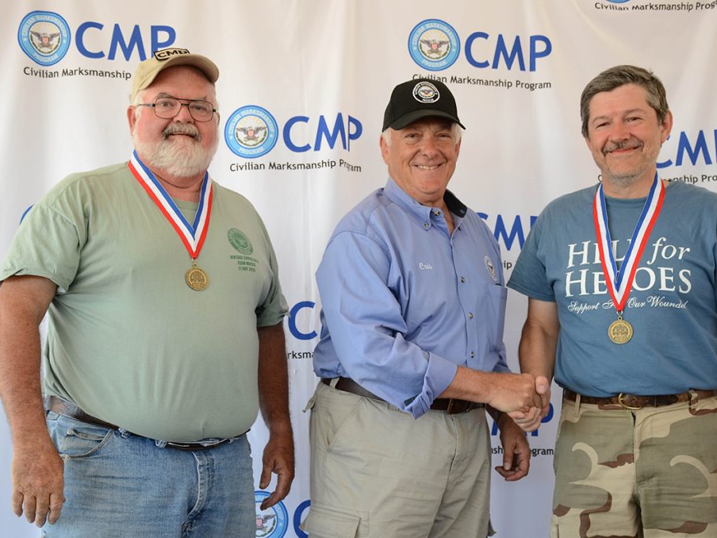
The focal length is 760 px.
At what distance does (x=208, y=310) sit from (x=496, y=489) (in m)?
1.84

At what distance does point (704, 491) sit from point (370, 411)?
1005mm

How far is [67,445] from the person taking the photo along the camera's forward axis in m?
2.05

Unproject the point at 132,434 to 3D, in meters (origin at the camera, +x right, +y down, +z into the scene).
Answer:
(-0.61, 0.45, 2.09)

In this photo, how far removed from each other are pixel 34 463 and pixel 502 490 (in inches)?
85.5

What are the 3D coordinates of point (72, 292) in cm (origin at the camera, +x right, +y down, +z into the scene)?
(-79, 6, 213)

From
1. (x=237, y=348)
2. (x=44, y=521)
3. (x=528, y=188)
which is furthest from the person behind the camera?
(x=528, y=188)

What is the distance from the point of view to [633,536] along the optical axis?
2252 millimetres

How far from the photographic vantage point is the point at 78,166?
3.25m

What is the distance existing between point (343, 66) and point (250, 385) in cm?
162

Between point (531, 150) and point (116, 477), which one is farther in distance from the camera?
point (531, 150)

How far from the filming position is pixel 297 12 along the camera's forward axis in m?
3.35

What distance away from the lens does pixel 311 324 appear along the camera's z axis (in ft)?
10.9

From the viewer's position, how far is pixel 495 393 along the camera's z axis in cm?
229

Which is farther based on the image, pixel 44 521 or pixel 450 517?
pixel 450 517

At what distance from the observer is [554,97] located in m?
3.47

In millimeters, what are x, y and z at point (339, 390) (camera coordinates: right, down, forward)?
(-60, 393, 2457)

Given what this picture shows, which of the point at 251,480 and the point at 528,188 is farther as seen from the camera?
the point at 528,188

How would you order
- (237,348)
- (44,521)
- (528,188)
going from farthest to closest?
1. (528,188)
2. (237,348)
3. (44,521)

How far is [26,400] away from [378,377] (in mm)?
946

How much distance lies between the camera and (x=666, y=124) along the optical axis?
98.1 inches

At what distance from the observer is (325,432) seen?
8.03 feet

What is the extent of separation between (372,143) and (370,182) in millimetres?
173
